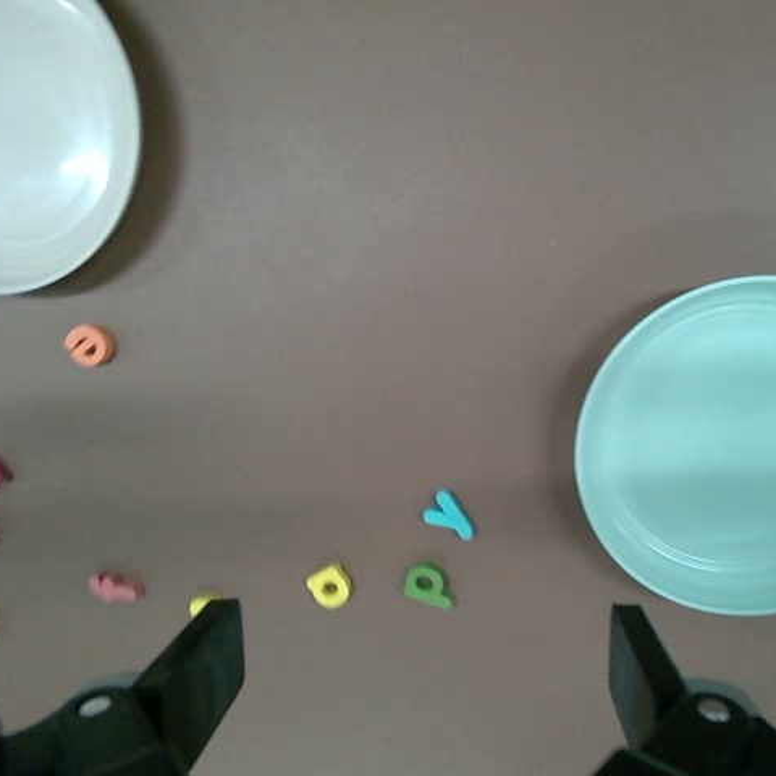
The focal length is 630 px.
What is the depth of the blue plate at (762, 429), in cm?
37.1
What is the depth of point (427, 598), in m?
0.410
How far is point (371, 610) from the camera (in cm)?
42.0
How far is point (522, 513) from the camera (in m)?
0.396
